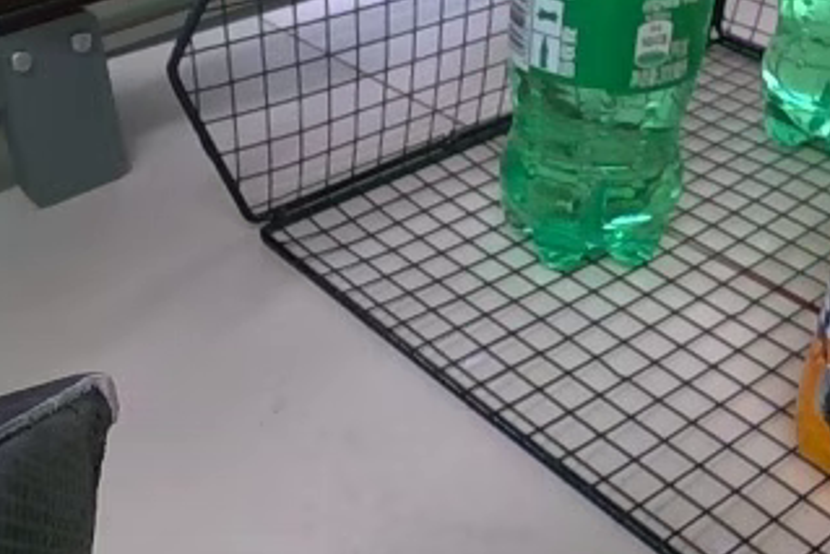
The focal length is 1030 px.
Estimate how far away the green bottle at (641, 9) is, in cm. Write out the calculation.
Physical span ~ 5.9 cm
Endpoints: (512, 3), (712, 13)
Span in the image = sqrt((712 - 512)**2 + (13 - 3)**2) = 200 px
Depth = focal length * physical span / span in the image = 1030 * 5.9 / 200 = 30.4 cm
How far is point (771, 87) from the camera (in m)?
0.41
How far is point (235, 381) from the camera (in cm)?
31.2
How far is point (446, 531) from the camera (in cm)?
26.3
